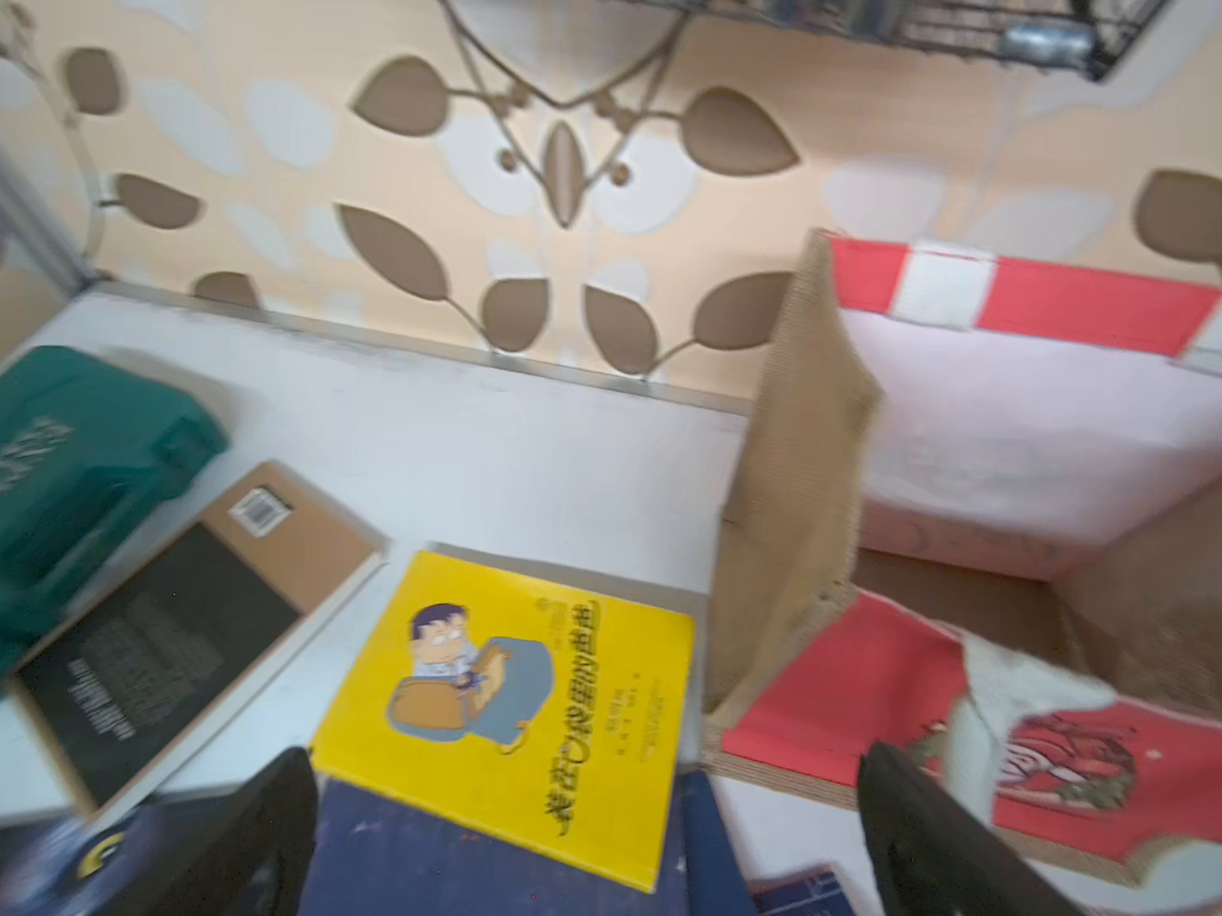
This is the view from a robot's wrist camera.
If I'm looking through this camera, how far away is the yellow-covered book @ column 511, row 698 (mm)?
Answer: 342 millimeters
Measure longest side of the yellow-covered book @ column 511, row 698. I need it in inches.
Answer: 8.4 inches
